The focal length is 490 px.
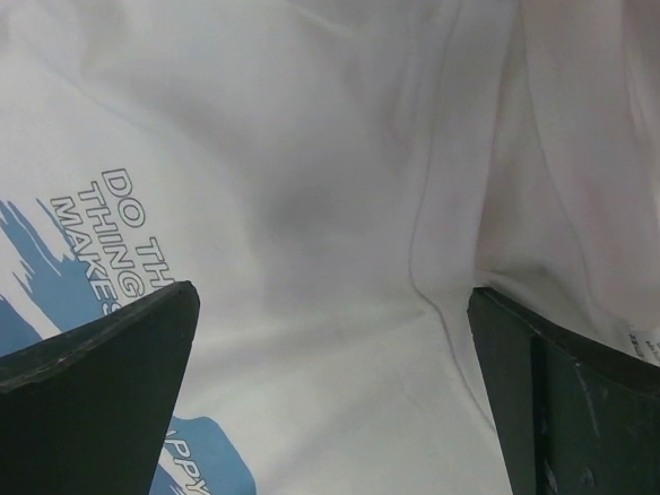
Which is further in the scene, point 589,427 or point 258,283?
point 258,283

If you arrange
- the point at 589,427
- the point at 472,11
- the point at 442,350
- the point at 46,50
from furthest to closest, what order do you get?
the point at 46,50 > the point at 442,350 > the point at 472,11 > the point at 589,427

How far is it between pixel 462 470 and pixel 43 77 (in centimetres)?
20.9

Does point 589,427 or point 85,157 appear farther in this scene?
point 85,157

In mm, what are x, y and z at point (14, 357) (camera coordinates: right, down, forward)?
(-58, 20, 93)

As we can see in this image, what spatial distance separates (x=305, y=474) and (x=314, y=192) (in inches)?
4.67

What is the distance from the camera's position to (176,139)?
0.169 metres

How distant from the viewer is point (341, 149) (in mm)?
145

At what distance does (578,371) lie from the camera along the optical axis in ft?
0.262

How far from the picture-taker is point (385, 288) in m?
0.156

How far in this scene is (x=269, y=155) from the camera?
15.4 cm

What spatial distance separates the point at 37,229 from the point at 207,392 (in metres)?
0.100

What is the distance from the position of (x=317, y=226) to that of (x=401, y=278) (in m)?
0.032

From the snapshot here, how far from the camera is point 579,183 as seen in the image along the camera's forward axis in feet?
0.402

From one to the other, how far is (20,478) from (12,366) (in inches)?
0.76

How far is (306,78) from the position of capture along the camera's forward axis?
5.60 inches

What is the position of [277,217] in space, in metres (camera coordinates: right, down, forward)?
(-0.017, -0.010, 0.161)

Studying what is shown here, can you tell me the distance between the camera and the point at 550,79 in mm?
119

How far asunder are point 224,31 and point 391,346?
114 millimetres

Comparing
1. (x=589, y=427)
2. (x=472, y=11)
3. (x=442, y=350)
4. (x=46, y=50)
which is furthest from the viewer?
(x=46, y=50)

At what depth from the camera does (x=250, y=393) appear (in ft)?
0.641

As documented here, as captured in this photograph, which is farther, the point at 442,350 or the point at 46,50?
the point at 46,50

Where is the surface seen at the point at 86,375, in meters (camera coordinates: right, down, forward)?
(-0.045, 0.024, 0.093)
